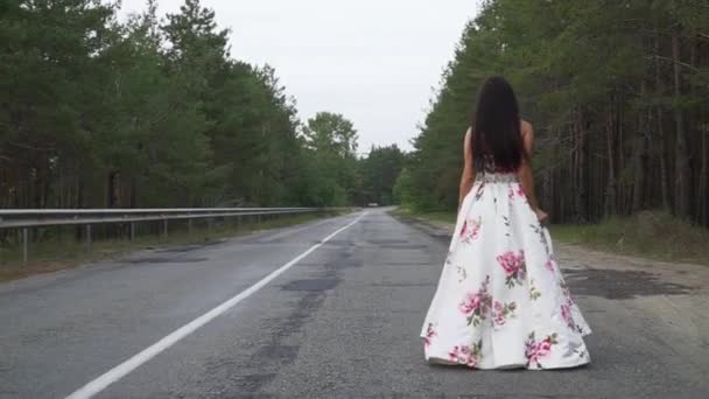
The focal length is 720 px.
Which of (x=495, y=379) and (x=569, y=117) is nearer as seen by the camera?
(x=495, y=379)

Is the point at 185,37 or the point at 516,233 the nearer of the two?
the point at 516,233

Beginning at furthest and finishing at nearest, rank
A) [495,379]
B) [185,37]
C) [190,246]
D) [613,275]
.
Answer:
[185,37]
[190,246]
[613,275]
[495,379]

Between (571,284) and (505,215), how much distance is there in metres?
5.22

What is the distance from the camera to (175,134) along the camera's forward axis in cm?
3394

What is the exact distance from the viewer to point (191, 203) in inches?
1873

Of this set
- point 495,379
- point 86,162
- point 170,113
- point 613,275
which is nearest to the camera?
point 495,379

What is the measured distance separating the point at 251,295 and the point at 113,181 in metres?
28.8

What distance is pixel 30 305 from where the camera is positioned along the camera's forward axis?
803 cm

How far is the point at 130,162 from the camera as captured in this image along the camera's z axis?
29562 millimetres

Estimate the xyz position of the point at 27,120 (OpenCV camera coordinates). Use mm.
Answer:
(-10726, -2581, 23672)

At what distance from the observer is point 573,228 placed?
2833 cm

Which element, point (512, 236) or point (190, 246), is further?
point (190, 246)

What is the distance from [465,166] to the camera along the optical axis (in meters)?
5.11

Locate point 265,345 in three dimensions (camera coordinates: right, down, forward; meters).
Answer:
(-0.70, 1.15, 5.65)

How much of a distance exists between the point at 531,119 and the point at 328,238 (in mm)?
14003

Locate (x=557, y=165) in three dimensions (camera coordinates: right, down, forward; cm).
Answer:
(862, -146, 3058)

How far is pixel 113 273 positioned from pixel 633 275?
7.95 metres

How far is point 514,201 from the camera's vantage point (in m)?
5.00

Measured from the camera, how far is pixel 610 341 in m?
5.76

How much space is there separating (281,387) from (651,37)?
19.4 meters

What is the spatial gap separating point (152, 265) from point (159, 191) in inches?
1129

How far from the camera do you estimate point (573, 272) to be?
36.9ft
